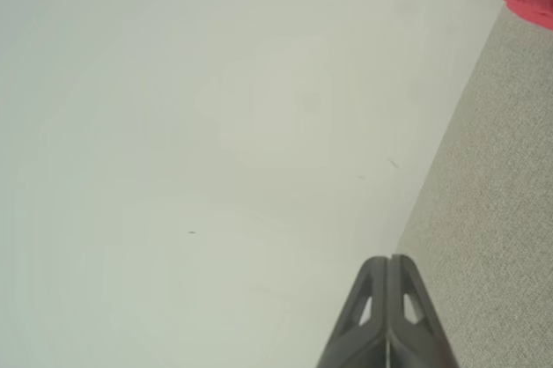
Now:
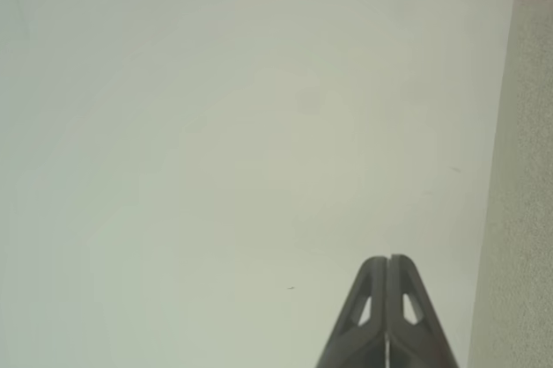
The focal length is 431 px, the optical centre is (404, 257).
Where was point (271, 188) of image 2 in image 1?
[206, 117]
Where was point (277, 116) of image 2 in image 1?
[235, 45]
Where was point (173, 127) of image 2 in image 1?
[114, 15]
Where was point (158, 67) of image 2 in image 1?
out of view
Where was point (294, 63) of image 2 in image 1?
out of view
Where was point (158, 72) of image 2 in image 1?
out of view
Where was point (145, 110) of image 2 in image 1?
out of view
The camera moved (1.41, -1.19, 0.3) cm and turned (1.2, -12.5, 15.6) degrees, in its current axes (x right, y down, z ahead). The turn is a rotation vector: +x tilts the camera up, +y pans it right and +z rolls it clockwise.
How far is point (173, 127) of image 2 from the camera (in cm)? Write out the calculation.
In image 1: (114, 15)
Lens distortion: too large to triangulate
Depth by eye ≈ 46.2 cm
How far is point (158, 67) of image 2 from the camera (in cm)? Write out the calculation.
In image 1: out of view, so can't triangulate
Depth by eye ≈ 44.2 cm
